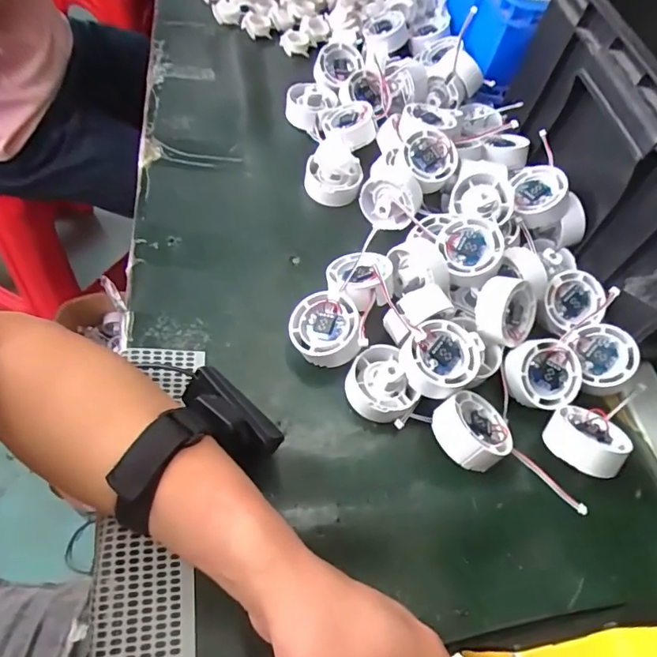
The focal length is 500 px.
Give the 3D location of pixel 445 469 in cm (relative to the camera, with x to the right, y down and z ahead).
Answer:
(8.5, 10.2, 36.3)

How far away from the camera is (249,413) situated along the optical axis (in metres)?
0.322

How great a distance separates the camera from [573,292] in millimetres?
435

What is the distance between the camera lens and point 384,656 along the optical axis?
22.5cm

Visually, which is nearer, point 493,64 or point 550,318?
point 550,318

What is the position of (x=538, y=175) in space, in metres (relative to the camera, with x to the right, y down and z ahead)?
(0.195, -0.141, 0.466)

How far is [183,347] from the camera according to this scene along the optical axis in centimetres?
38.4

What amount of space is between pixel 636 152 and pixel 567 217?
0.261 feet

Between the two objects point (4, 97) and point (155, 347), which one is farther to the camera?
point (4, 97)

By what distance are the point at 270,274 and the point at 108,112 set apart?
0.540m

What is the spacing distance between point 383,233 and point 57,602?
0.424 meters

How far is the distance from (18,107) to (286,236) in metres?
0.511

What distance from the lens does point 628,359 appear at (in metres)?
0.397

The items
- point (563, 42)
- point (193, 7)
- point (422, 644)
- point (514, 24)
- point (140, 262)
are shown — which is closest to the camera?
point (422, 644)

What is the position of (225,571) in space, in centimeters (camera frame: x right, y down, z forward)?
(-5.1, 12.1, 25.1)

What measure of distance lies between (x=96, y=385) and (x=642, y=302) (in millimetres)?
411

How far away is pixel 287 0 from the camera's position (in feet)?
2.135

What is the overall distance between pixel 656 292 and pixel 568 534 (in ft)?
0.653

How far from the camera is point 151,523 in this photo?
10.57 inches

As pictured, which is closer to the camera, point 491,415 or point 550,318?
point 491,415

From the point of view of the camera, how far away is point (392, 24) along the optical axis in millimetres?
630

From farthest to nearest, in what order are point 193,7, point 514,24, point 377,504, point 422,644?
1. point 193,7
2. point 514,24
3. point 377,504
4. point 422,644

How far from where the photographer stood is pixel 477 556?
0.338 metres
